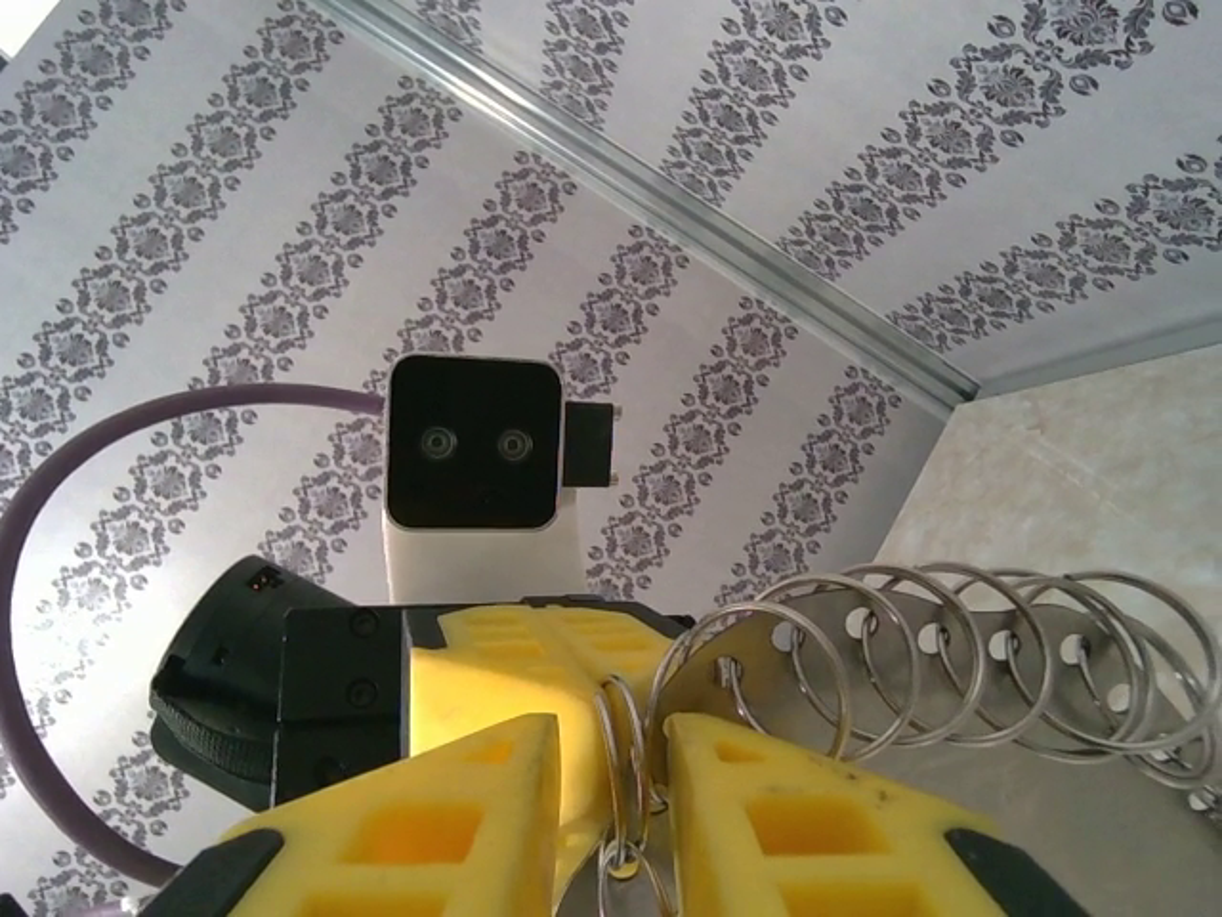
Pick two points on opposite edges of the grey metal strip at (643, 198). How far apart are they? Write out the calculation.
Actual span ~ 4.6 cm
Endpoints: (634, 213), (660, 173)
Apparent span = sqrt((660 - 634)**2 + (213 - 173)**2) = 48 px
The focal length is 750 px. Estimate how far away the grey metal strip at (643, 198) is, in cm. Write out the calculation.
Depth = focal length * actual span / apparent span = 750 * 4.6 / 48 = 71.9 cm
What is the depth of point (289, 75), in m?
0.724
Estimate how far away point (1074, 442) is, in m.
0.542
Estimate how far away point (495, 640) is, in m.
0.126
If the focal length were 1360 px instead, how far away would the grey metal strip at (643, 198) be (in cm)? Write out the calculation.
Depth = focal length * actual span / apparent span = 1360 * 4.6 / 48 = 130.3 cm
